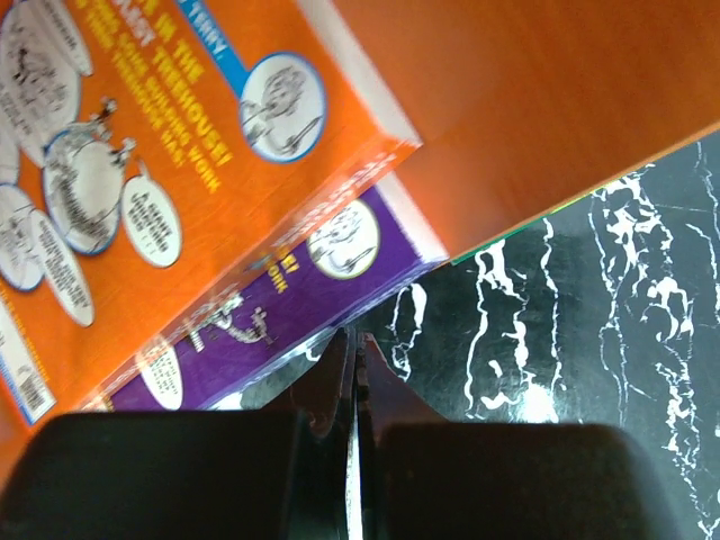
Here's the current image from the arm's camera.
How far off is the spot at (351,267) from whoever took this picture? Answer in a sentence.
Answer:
The camera's distance to the spot at (351,267) comes out to 12.2 centimeters.
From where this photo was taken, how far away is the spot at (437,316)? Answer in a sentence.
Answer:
The photo places the spot at (437,316) at a depth of 27.6 centimeters.
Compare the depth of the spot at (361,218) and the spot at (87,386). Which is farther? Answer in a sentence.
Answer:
Between the spot at (361,218) and the spot at (87,386), the greater distance from the camera belongs to the spot at (87,386).
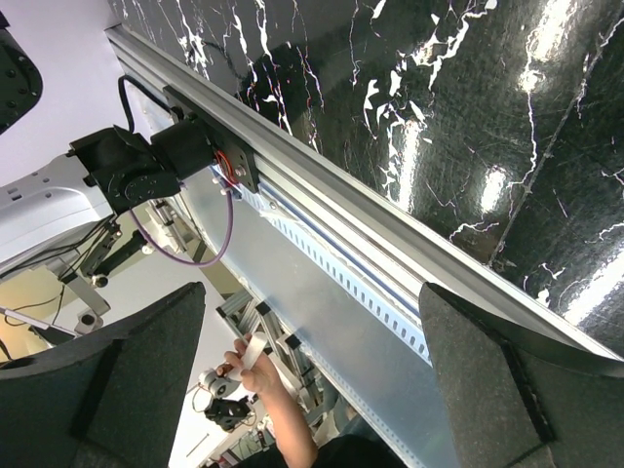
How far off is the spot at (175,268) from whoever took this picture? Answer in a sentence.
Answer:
The camera's distance to the spot at (175,268) comes out to 267.3 centimeters.
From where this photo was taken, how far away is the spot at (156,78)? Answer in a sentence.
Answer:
The photo places the spot at (156,78) at a depth of 53.1 centimeters.
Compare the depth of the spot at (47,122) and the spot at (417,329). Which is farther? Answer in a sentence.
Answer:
Between the spot at (47,122) and the spot at (417,329), the greater distance from the camera belongs to the spot at (47,122).
